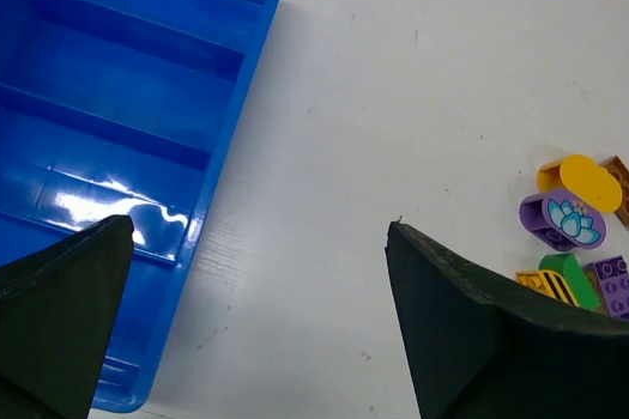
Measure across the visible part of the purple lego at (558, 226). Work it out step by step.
Actual size ≈ 4.7 cm
Edge pixels: (547, 243), (578, 199)
Apparent size = √((578 − 547)² + (243 − 199)²) = 54 px
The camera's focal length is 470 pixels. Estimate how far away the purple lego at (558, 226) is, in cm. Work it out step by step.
Distance from the camera = focal length × actual size / apparent size = 470 × 4.7 / 54 = 40.9 cm
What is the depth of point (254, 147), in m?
0.404
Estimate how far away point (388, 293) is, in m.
0.393
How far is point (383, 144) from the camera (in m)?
0.421
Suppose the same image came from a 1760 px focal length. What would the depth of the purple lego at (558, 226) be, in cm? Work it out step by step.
Distance from the camera = focal length × actual size / apparent size = 1760 × 4.7 / 54 = 153.2 cm
